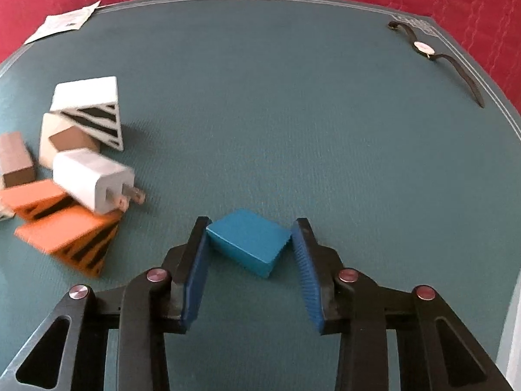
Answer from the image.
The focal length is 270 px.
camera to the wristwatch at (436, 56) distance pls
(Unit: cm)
25.4 cm
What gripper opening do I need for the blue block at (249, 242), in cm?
3.2 cm
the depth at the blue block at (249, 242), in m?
0.109 m
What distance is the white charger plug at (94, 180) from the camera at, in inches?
4.5 in
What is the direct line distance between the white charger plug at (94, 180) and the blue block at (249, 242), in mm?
79 mm
